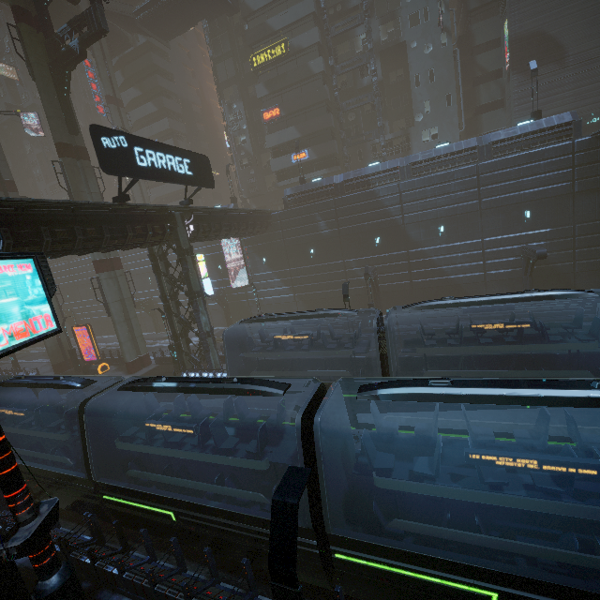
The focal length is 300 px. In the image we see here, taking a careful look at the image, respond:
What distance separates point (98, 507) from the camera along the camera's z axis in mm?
10727

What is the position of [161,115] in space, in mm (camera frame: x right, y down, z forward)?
(-22096, -29437, 47938)

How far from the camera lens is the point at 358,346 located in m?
14.5

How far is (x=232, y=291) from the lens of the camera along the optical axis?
35531 mm

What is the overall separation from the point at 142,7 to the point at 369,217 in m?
38.1

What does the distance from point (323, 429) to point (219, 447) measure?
10.6ft

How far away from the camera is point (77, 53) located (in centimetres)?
2123

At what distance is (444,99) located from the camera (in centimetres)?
3381

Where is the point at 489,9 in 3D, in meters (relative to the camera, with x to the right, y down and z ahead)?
(20.29, -31.01, 32.06)

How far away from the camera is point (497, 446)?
273 inches

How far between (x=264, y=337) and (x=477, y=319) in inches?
693

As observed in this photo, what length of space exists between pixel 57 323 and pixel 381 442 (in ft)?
25.4

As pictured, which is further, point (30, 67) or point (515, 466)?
point (30, 67)

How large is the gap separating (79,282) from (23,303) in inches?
1963

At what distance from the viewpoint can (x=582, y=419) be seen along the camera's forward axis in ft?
34.1

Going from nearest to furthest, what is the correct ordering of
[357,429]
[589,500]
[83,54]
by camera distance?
[589,500]
[357,429]
[83,54]

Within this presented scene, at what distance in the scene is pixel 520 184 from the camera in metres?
23.2

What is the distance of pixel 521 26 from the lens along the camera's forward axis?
29000 mm

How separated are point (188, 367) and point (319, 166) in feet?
93.7

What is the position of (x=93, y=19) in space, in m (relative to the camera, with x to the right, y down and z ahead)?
(-13.90, -18.88, 20.17)

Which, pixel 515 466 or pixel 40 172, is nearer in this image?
pixel 515 466

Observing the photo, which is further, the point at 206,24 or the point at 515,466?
the point at 206,24

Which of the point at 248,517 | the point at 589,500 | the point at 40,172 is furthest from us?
the point at 40,172
